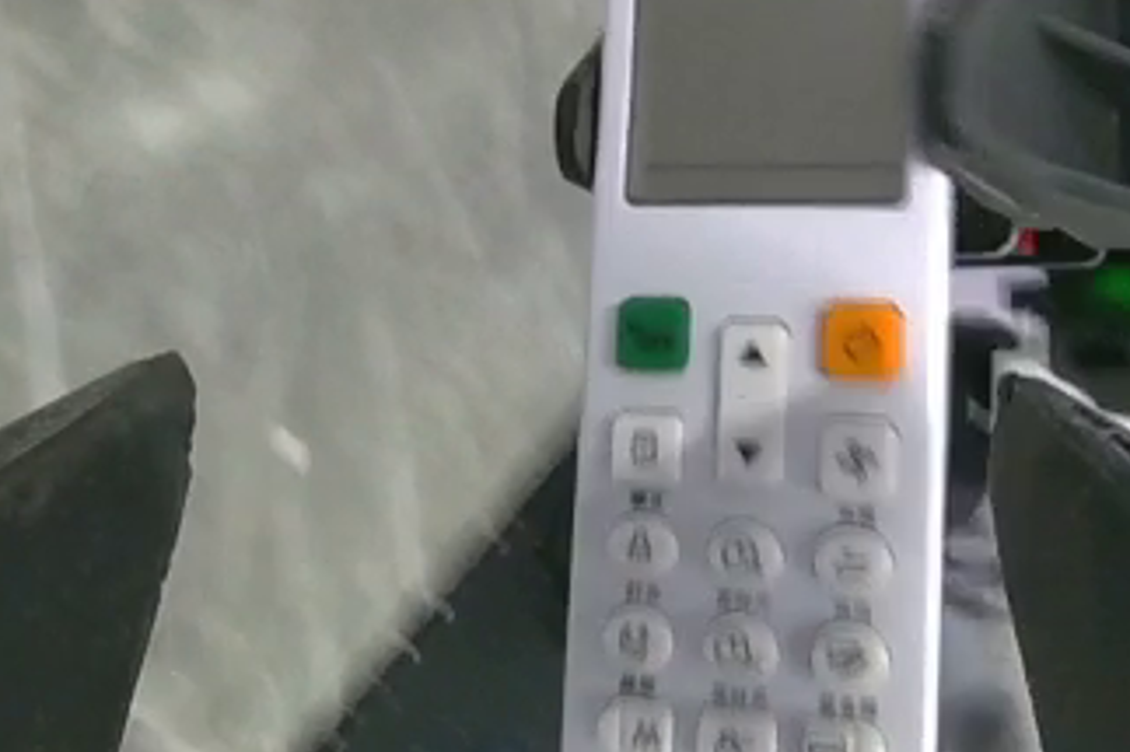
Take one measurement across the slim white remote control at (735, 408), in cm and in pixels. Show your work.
Actual size ≈ 4.5 cm
Edge pixels: (584, 404), (948, 414)
Apparent size = √((948 − 584)² + (414 − 404)²) = 364 px
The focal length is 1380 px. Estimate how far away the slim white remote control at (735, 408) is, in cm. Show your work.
Distance from the camera = focal length × actual size ÷ apparent size = 1380 × 4.5 ÷ 364 = 17.1 cm
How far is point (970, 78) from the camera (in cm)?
16.1
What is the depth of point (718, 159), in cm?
17.6
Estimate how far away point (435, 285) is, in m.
0.475
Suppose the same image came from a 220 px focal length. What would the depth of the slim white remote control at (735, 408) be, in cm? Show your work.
Distance from the camera = focal length × actual size ÷ apparent size = 220 × 4.5 ÷ 364 = 2.7 cm
